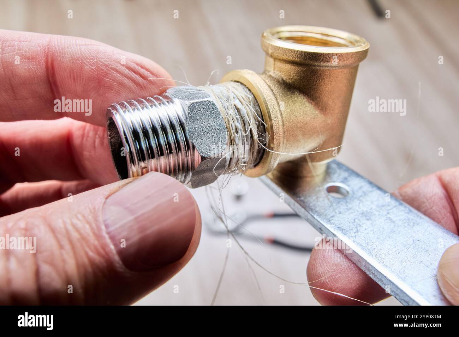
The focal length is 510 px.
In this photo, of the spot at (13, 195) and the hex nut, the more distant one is the spot at (13, 195).
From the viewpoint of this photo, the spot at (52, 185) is 16.0 cm away.
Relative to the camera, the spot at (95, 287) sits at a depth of 10.2 cm.
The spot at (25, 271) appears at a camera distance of 9.8 cm.
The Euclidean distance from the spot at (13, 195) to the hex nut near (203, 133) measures 7.0 cm.
